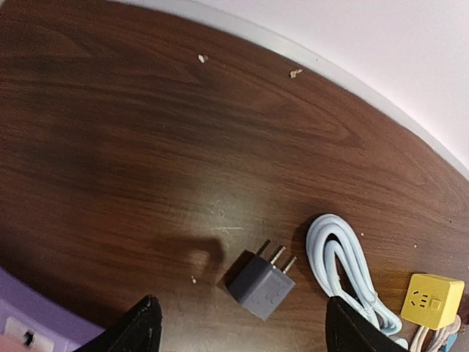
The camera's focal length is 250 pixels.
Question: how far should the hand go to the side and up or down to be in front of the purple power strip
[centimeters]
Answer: Left by 12.8cm / down by 3.2cm

